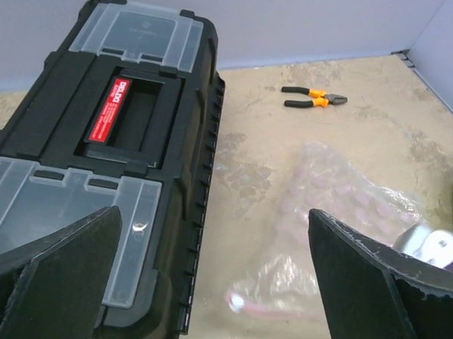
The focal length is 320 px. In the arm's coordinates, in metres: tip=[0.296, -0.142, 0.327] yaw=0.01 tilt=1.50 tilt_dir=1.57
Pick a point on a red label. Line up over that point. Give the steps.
Red label: pixel (107, 116)
Spot straight below the gripper: (190, 317)
Error right in the picture ≈ -0.099 m
Error up in the picture ≈ 0.158 m
Picture right, in the arm's axes = (cos(yaw), sin(yaw)) = (cos(0.01), sin(0.01)) = (1.000, 0.010)
Picture up, in the arm's axes = (-sin(yaw), cos(yaw)) = (-0.010, 1.000)
Move = error right * picture right + error up * picture up = -0.099 * (1.000, 0.010) + 0.158 * (-0.010, 1.000) = (-0.101, 0.157) m
New position = tip + move = (0.296, -0.142) + (-0.101, 0.157) = (0.195, 0.015) m
Length of the move = sqrt((-0.101)^2 + 0.157^2) = 0.187 m
Already lined up (within 0.02 m)? 0.187 >= 0.02, so no
